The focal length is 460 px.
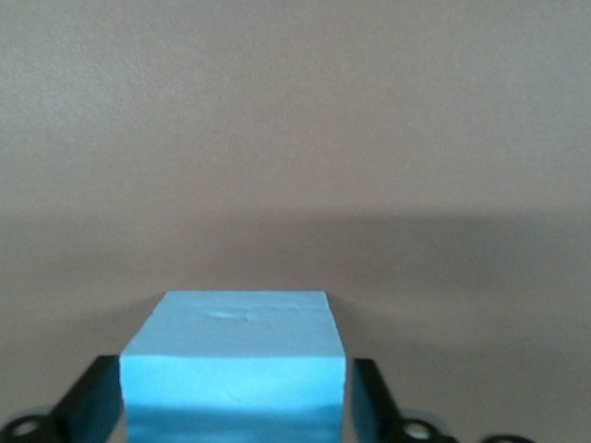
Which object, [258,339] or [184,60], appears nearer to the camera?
[258,339]

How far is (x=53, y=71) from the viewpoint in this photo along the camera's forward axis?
15.6 centimetres

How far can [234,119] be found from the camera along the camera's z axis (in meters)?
0.163

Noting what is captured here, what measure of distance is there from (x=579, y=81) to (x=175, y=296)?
16.5cm

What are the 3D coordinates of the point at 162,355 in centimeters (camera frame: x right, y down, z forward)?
(-3.4, 3.4, 11.6)

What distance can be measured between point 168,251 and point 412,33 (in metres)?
0.118

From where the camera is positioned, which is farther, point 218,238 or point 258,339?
point 218,238

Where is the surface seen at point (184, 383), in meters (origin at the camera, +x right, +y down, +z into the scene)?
(-0.028, 0.041, 0.116)

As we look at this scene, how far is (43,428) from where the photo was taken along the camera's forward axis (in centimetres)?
10.8

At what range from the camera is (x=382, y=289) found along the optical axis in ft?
0.573

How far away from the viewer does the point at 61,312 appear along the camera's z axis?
0.556ft

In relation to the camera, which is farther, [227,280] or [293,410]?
[227,280]

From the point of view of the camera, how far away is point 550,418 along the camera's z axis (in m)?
0.186

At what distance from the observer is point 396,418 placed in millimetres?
118

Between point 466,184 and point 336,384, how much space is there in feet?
0.301

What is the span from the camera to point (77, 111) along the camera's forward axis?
0.522ft

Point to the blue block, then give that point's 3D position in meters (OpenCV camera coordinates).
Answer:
(234, 389), at (-0.016, 0.043, 0.116)

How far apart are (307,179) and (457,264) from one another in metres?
0.065
